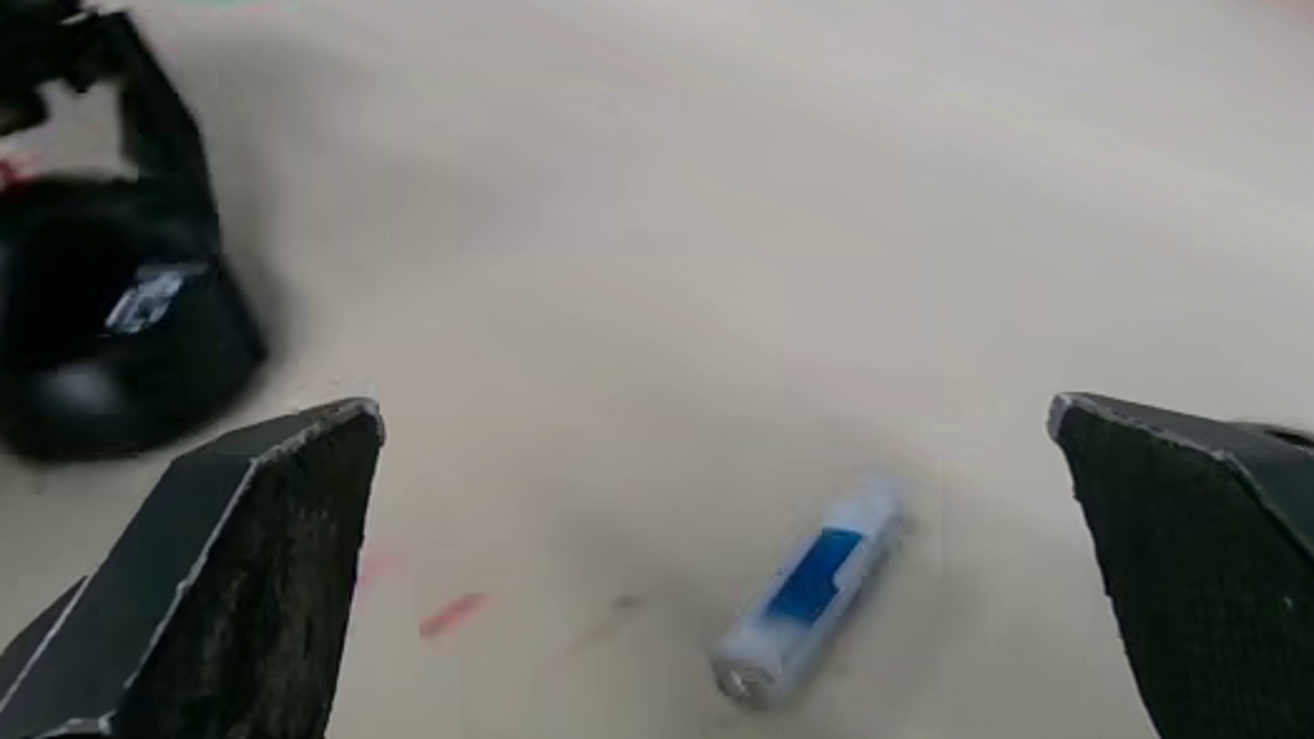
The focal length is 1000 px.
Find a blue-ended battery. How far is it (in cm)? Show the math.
Pixel: (785, 632)
Edge pixels: (784, 566), (847, 617)
Span in the image = √((847 - 784)² + (617 - 566)²) = 81 px
Real span ≈ 1.4 cm
Depth = focal length × real span / span in the image = 1000 × 1.4 / 81 = 17.3 cm
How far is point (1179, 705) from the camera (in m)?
0.080
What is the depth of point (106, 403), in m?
0.203
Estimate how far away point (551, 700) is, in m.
0.165
